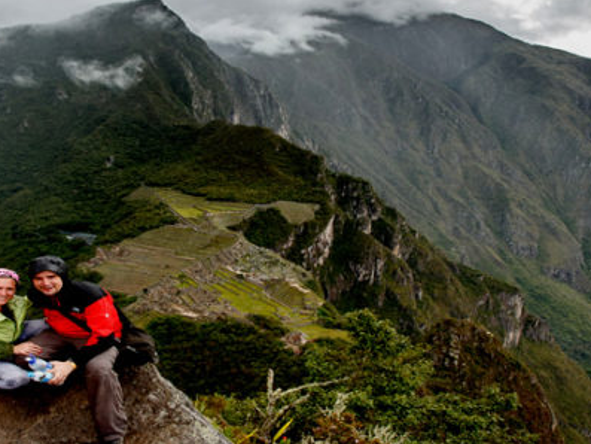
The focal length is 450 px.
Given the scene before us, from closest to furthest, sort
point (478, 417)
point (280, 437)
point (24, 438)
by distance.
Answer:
point (24, 438), point (280, 437), point (478, 417)

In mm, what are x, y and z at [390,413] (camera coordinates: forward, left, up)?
(13731, -2649, -5646)

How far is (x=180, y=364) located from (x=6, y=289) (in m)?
55.9

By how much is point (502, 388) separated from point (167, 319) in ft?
138

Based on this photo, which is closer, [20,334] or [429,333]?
[20,334]

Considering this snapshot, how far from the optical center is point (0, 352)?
6054 mm

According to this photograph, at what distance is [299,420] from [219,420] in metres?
2.14

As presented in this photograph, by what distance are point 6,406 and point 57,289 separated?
179cm

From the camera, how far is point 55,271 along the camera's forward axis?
6.34m

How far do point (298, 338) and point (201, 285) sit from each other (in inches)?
735

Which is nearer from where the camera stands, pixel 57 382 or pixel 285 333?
pixel 57 382

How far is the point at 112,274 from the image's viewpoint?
244 ft

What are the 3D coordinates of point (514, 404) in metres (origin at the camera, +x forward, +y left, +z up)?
(16.07, -6.99, -6.07)

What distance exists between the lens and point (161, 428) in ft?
18.9

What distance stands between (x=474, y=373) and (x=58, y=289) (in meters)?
59.2

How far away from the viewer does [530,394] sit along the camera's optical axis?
66.4 m

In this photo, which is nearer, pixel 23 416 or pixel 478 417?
pixel 23 416

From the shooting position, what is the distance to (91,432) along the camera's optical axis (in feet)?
18.8

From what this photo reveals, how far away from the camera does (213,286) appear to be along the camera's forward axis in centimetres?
7550

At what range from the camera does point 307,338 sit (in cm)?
6854

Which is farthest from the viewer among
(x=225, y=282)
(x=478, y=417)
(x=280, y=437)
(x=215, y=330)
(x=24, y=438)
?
(x=225, y=282)

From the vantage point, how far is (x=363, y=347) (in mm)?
15949

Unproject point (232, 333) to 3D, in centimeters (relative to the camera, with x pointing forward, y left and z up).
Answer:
(6441, 937, -1630)
